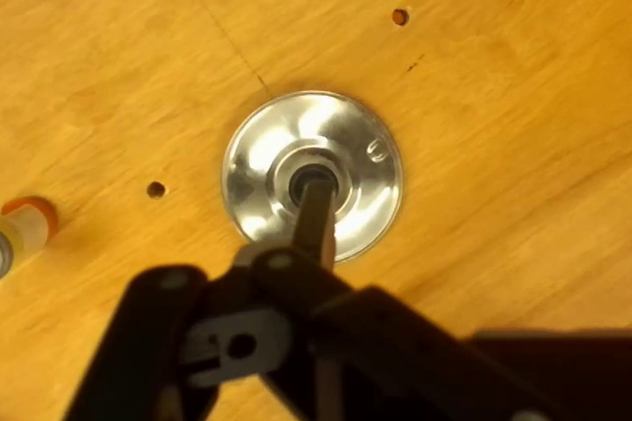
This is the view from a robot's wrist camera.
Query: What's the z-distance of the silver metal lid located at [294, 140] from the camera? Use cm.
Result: 30.4 cm
